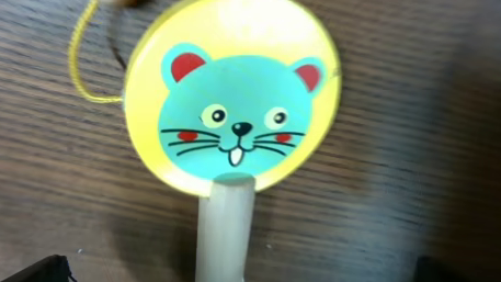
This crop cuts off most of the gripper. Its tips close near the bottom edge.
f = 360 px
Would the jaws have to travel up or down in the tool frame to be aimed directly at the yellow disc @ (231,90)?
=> Up
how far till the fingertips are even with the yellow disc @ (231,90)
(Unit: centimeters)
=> 0.5 centimeters
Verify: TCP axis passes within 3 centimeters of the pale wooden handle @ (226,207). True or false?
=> True
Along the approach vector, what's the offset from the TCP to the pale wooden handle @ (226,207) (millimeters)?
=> 5 millimeters
